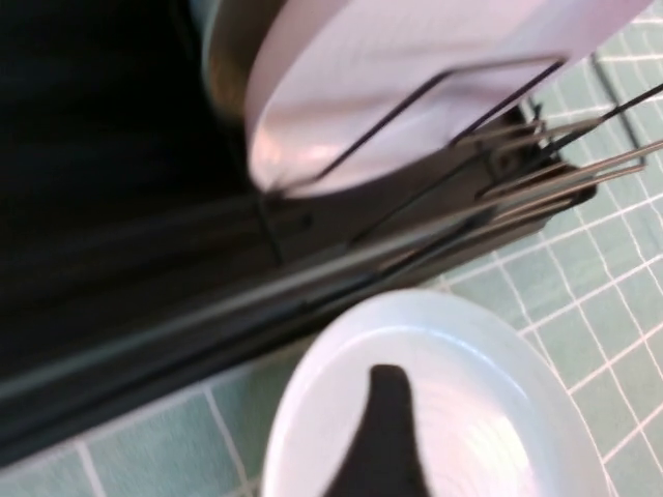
In camera coordinates, the plate at column 488, row 392 has a depth of 33.1 centimetres.
In camera coordinates, pixel column 48, row 203 has a depth of 24.9 centimetres.
In camera coordinates, pixel column 309, row 119 has a depth of 22.4 centimetres.
In camera coordinates, pixel column 422, row 276 has a depth of 35.1 centimetres.
